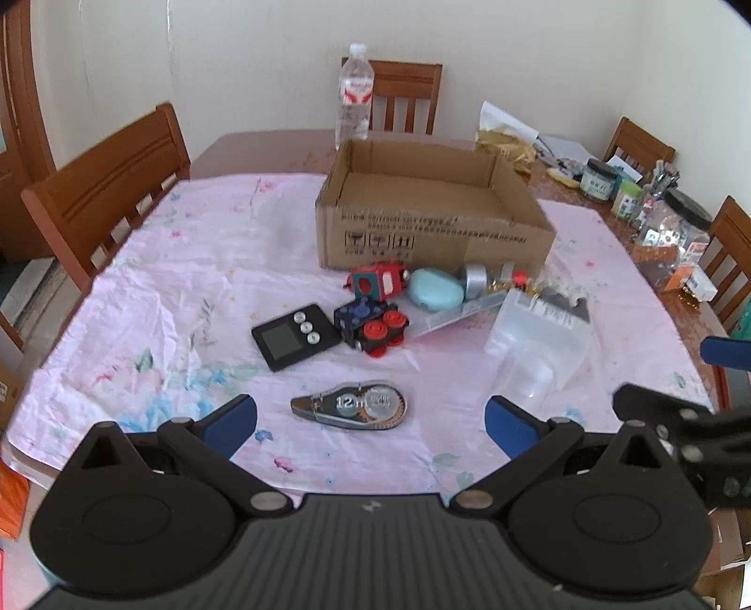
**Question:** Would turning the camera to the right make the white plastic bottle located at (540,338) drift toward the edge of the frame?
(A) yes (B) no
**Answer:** B

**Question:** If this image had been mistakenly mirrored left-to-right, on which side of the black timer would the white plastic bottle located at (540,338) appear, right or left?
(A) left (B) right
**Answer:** A

